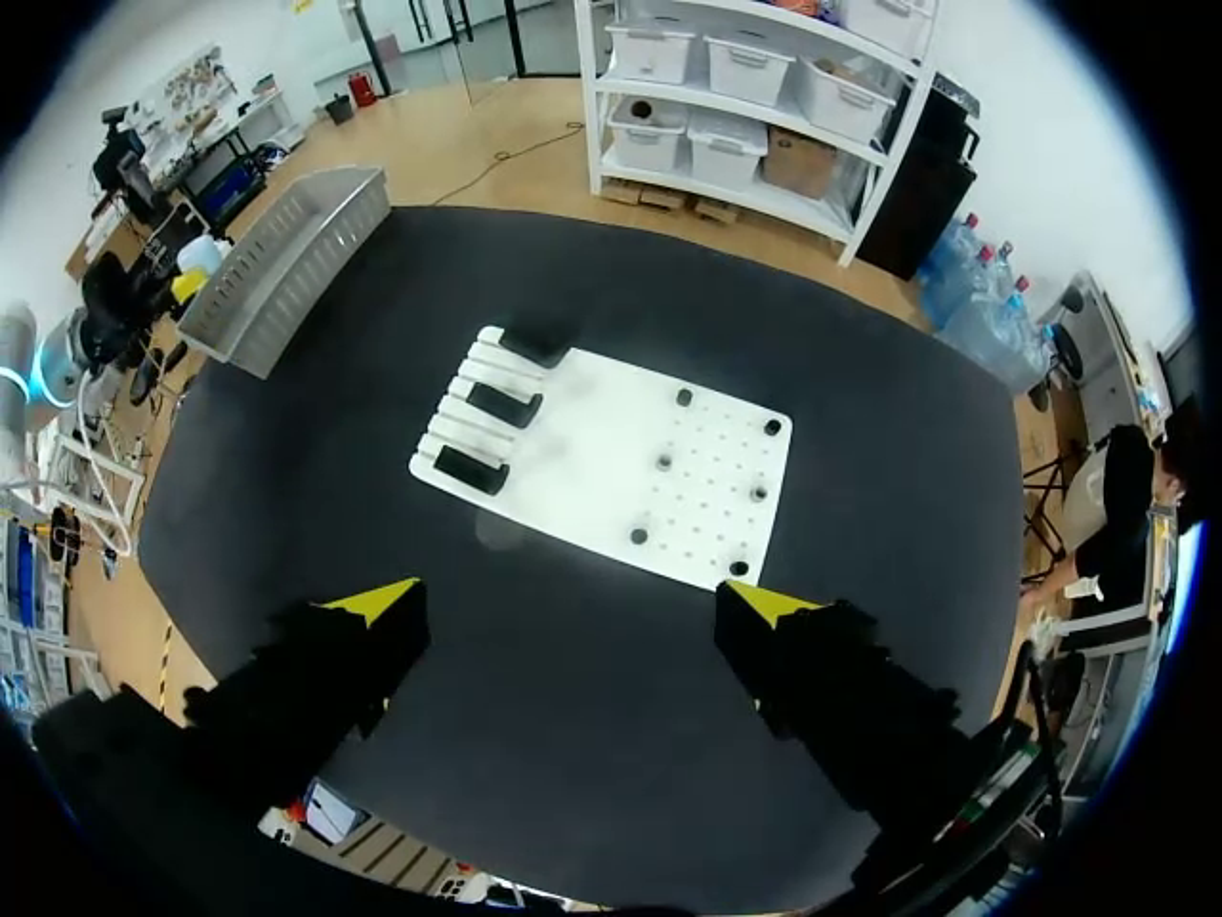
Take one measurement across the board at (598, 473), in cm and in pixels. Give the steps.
Real span: about 15.8 cm
Edges: (575, 545), (635, 365)
Span in the image = sqrt((635 - 575)^2 + (545 - 365)^2) = 190 px
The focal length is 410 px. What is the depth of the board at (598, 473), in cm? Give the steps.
Depth = focal length * real span / span in the image = 410 * 15.8 / 190 = 34.1 cm
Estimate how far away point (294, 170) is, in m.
2.111
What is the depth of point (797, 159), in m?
1.144
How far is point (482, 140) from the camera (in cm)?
185.5
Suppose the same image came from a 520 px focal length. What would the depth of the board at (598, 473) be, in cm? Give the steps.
Depth = focal length * real span / span in the image = 520 * 15.8 / 190 = 43.2 cm
